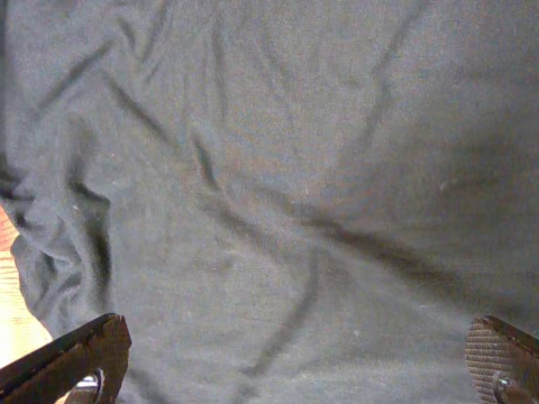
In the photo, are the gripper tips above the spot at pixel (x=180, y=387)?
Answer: yes
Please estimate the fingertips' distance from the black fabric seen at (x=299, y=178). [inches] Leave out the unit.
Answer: 5.0
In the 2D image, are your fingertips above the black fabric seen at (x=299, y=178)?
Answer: no
